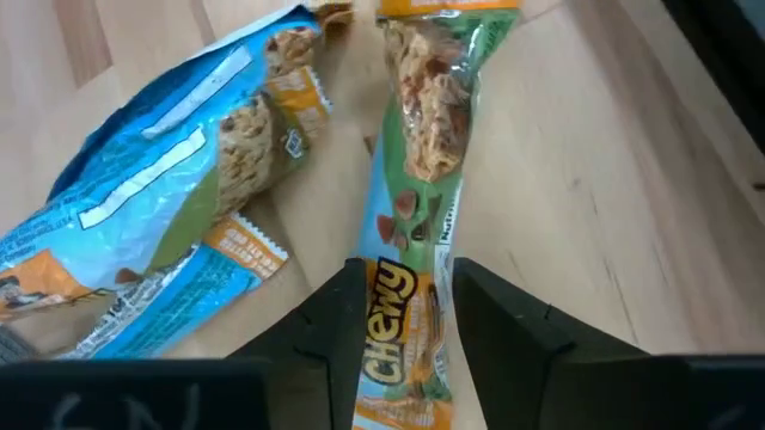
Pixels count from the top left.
To line the gripper up with the tan-orange bar @ 417,215 in its own frame, it must move 0.8 inches up.
The estimated depth of the tan-orange bar @ 417,215 from the camera is 3.9 inches.
